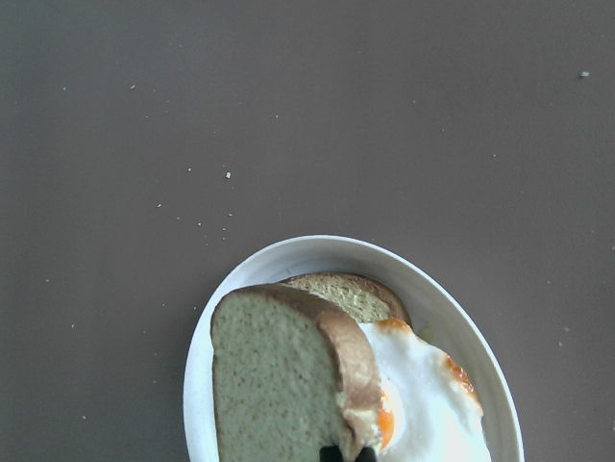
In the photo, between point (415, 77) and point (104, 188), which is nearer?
point (415, 77)

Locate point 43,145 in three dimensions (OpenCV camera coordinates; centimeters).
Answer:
(-27.3, -8.6, 45.6)

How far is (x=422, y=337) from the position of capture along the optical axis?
0.229 metres

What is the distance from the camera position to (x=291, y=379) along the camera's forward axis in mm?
143

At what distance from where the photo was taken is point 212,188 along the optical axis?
32.6 centimetres

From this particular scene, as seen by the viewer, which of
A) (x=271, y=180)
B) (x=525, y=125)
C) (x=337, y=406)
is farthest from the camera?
(x=271, y=180)

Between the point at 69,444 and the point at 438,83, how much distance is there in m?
0.425

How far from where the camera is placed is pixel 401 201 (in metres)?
0.250

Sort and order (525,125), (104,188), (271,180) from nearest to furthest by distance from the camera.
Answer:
1. (525,125)
2. (271,180)
3. (104,188)

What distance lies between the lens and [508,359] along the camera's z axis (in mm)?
216

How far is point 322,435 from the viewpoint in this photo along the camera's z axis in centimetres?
13.3

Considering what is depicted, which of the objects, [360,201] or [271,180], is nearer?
[360,201]

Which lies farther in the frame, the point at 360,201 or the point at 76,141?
the point at 76,141

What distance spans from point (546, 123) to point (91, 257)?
369 millimetres

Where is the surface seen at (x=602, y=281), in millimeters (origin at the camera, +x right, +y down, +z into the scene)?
(131, 23, 198)

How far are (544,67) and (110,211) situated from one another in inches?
13.43

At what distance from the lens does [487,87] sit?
229mm

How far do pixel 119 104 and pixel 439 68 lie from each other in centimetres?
28.3

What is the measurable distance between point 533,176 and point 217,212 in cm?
20.6

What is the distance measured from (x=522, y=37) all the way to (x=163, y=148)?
0.865ft

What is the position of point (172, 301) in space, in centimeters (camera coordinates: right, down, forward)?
(-10.5, 5.5, 34.1)

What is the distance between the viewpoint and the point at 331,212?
27.3cm

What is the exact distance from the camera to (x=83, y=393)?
393mm
